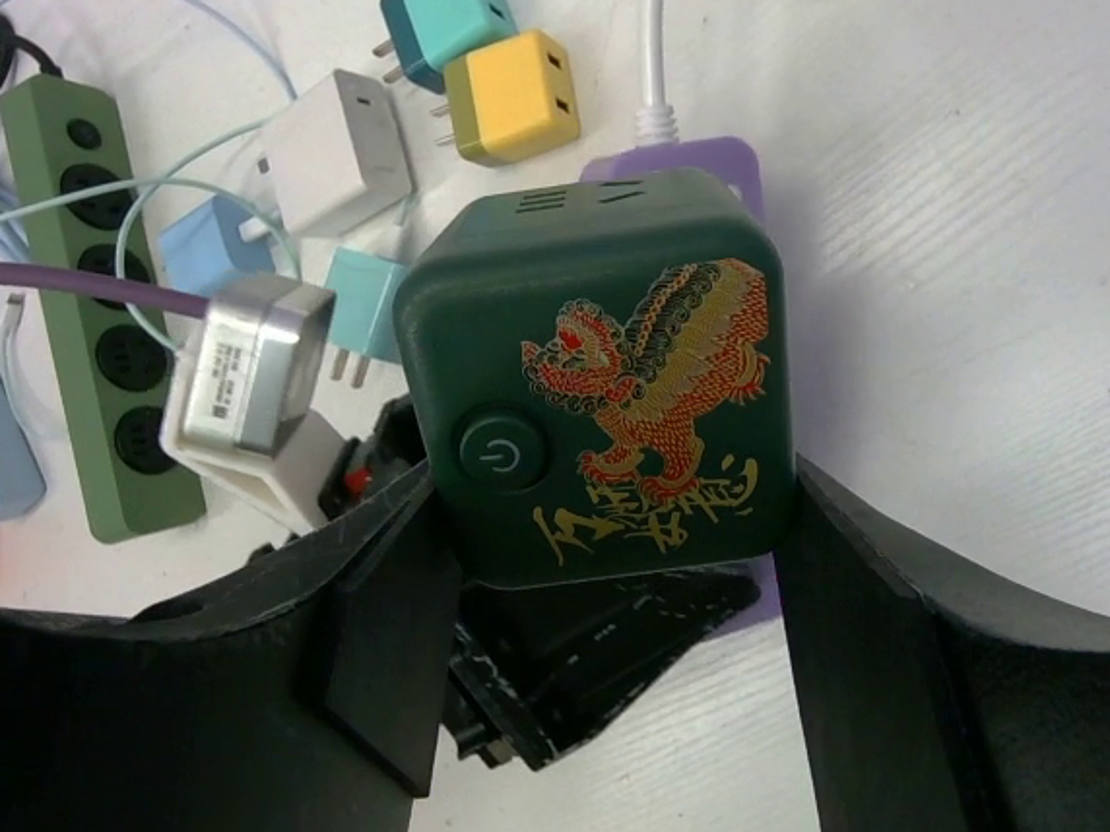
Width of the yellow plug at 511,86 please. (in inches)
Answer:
1.9 in
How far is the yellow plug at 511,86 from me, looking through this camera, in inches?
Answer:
11.4 in
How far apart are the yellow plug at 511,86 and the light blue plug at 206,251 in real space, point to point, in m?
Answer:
0.182 m
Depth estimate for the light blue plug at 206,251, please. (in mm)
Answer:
365 mm
